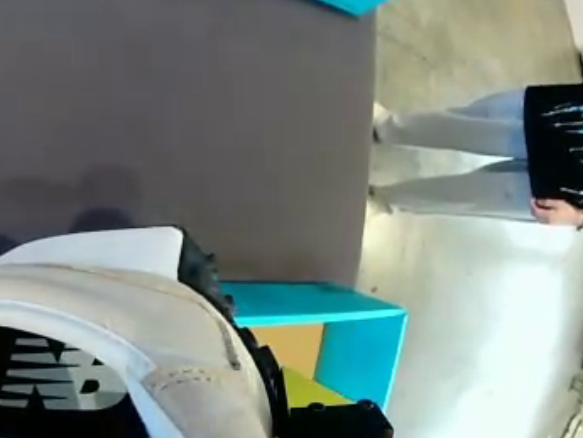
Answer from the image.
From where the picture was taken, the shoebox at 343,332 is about 0.444 m away.
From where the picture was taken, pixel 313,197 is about 0.464 m away.
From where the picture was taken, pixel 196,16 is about 0.372 m away.
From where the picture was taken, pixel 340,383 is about 0.432 m away.
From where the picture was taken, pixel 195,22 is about 0.371 m away.
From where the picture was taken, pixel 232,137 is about 0.406 m away.
